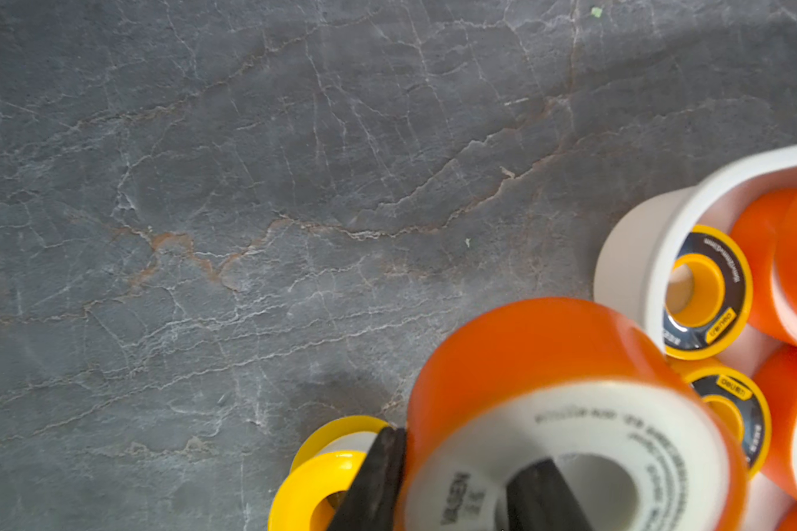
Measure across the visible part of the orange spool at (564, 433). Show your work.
Real span ≈ 6.2 cm
Edges: (408, 433), (726, 433)
Span in the image = 726 - 408 = 318 px
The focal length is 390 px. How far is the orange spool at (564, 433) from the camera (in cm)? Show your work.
Depth = focal length · real span / span in the image = 390 · 6.2 / 318 = 7.6 cm
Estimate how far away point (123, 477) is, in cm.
16.7
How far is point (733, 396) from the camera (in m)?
0.170
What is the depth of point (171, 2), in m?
0.165
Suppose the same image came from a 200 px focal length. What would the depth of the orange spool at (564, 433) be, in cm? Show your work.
Depth = focal length · real span / span in the image = 200 · 6.2 / 318 = 3.9 cm
